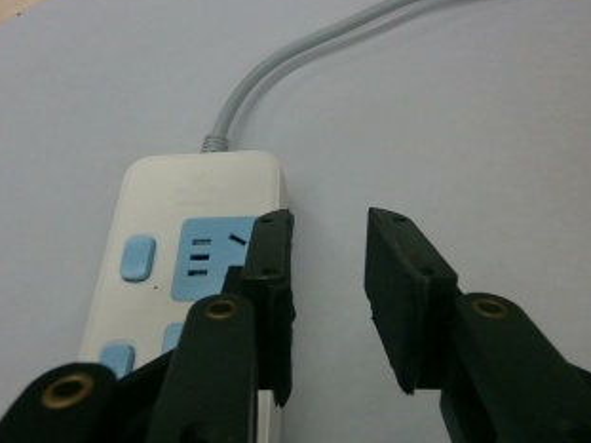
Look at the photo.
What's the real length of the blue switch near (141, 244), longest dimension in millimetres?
approx. 18 millimetres
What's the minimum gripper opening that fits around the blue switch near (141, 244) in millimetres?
approx. 12 millimetres
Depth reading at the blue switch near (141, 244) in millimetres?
approx. 162 millimetres
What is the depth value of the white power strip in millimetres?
approx. 172 millimetres
